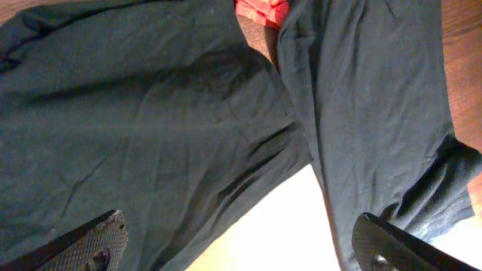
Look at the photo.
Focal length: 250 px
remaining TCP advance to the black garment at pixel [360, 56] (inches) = 9.4
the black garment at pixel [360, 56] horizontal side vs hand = right
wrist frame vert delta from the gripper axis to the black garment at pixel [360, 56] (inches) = 1.4 up
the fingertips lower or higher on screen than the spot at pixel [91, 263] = higher
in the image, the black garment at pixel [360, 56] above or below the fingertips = above
